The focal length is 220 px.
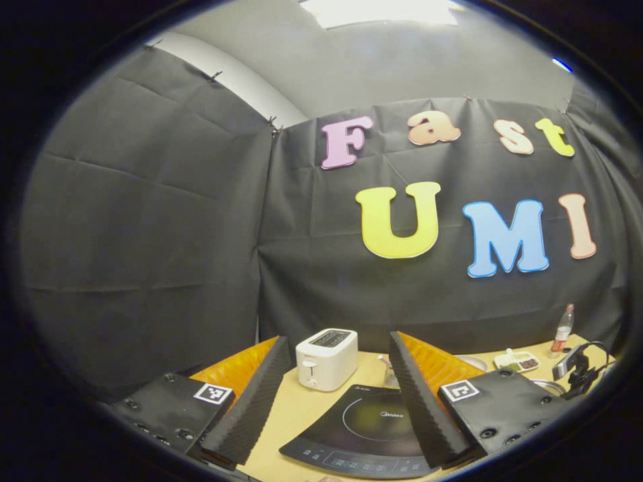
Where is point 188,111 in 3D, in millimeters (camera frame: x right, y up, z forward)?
(-631, 683, 678)

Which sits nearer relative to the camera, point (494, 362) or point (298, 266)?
point (494, 362)

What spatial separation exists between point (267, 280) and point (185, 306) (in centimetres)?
45.1

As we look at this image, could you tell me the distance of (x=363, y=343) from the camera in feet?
2.644

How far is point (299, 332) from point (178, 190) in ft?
2.926

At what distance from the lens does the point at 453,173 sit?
739mm

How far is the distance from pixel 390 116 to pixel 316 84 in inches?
69.18

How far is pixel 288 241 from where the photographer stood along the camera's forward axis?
3.411ft

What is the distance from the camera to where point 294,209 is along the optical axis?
1072mm

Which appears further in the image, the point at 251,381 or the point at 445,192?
the point at 445,192

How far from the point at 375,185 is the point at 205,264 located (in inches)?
31.85

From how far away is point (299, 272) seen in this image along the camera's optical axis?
0.990 m

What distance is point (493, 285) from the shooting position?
23.62 inches

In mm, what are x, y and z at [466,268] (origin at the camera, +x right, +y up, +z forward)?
(542, -114, 667)

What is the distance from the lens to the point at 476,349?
1.881 feet

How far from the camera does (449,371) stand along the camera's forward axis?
0.077m

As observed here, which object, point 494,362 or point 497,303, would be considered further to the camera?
point 497,303

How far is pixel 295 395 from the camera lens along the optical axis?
467 mm

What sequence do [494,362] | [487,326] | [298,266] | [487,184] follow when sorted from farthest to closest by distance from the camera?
[298,266] > [487,184] > [487,326] > [494,362]

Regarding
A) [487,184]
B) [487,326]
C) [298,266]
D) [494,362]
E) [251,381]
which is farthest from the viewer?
[298,266]

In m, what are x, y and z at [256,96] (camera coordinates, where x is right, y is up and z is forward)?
(-0.719, 1.736, 1.702)

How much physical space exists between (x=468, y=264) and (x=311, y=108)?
284.6 cm

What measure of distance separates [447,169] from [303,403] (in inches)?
42.89
